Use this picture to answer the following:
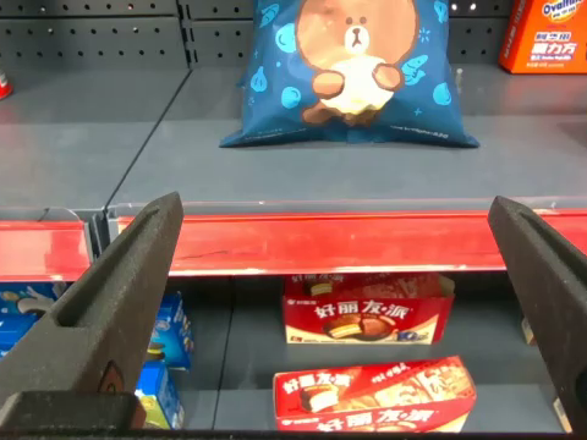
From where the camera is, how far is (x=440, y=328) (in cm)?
66.2

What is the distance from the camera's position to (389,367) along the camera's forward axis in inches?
20.91

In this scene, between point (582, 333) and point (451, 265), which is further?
point (451, 265)

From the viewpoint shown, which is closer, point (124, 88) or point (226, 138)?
point (226, 138)

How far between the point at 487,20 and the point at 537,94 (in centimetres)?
13.2

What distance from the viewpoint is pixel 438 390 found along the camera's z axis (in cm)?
50.0

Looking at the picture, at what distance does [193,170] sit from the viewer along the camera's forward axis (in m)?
0.310

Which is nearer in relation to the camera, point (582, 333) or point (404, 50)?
point (582, 333)

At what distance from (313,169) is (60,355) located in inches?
9.91

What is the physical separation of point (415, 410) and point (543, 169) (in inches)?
13.26

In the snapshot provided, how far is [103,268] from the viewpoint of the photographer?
91 millimetres

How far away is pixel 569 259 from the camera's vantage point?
9.3cm

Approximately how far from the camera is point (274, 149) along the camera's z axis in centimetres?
33.5

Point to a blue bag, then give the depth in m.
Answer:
[347, 73], 0.311 m

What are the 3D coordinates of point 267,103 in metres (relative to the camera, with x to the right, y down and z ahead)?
(-0.021, -0.091, 0.314)

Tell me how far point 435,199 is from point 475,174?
0.052 metres

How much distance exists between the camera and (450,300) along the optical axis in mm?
626

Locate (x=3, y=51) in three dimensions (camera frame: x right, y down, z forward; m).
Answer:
(-0.348, -0.202, 0.492)
